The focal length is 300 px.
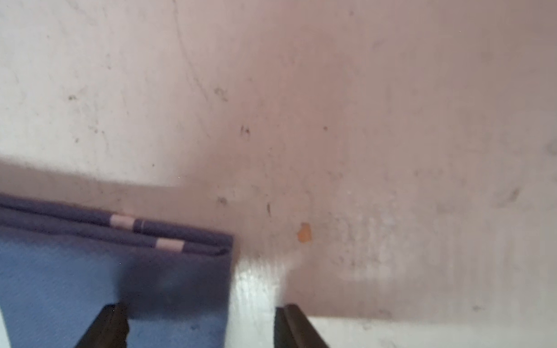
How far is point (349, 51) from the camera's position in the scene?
0.082 m

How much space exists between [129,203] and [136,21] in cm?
5.4

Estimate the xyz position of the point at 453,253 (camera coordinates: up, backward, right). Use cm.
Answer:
(-2.0, -10.1, 4.7)

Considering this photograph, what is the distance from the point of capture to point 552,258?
0.102 m

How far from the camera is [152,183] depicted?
9.3 cm

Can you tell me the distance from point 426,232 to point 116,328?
90 millimetres

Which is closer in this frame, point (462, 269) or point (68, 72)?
point (68, 72)

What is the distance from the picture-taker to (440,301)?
107mm

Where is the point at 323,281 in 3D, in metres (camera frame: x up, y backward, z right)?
(-0.031, -0.105, 0.013)

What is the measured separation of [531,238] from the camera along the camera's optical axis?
0.100 meters

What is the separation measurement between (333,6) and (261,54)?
2.0 cm

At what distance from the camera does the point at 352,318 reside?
0.110 meters

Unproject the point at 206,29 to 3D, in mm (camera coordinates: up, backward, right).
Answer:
(37, -78, -20)

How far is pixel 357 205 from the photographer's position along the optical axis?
0.096 m

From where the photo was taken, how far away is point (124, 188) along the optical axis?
93 mm

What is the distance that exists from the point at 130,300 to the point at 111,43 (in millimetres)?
74

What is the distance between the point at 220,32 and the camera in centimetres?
7.9

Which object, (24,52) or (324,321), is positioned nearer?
(24,52)

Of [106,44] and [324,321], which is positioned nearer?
[106,44]

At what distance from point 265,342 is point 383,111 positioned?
0.083 m
